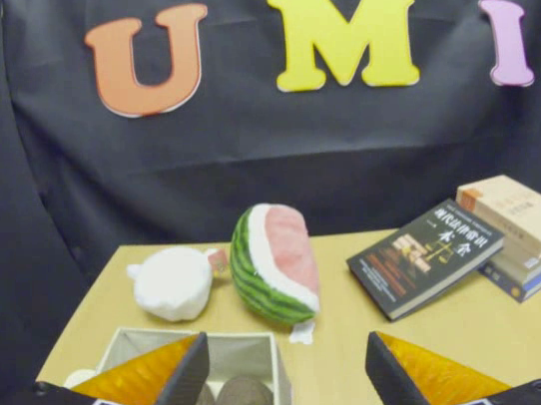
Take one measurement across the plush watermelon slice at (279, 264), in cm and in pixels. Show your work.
Physical size ≈ 13.8 cm
Edge pixels: (231, 264), (315, 264)
Apparent size = 315 − 231 = 84 px
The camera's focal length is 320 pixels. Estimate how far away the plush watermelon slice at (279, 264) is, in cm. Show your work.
Distance = focal length × physical size ÷ apparent size = 320 × 13.8 ÷ 84 = 52.6 cm
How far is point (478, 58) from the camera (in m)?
0.672
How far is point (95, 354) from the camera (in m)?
0.427
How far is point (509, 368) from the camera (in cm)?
33.5
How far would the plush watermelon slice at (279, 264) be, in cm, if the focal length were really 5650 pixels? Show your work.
Distance = focal length × physical size ÷ apparent size = 5650 × 13.8 ÷ 84 = 928.2 cm
